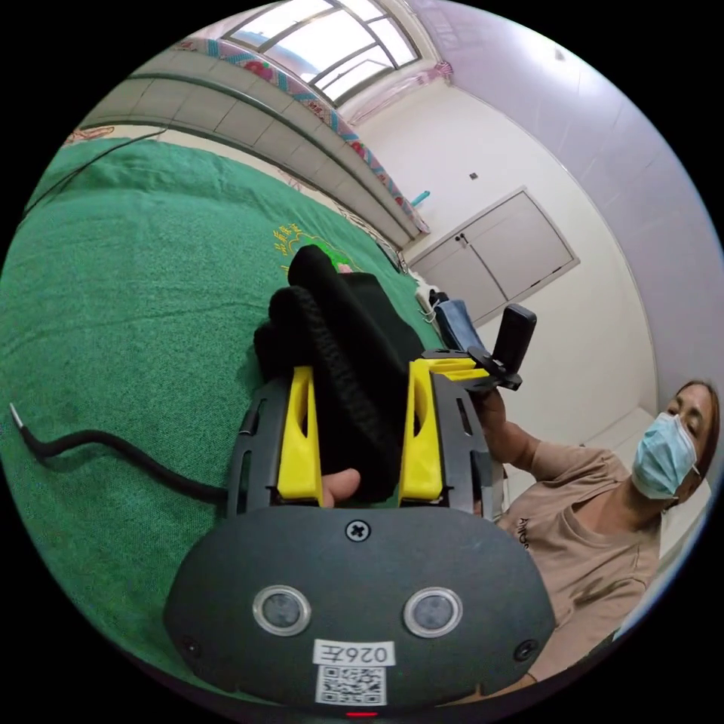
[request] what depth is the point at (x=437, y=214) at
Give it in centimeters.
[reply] I'd estimate 207 cm.
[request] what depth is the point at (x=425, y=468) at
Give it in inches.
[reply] That's 3 in.
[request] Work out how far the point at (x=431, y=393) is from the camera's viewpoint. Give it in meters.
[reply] 0.10 m.
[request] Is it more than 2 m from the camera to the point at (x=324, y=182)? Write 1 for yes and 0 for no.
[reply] 0
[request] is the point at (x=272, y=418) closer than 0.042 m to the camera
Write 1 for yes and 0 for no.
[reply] 0
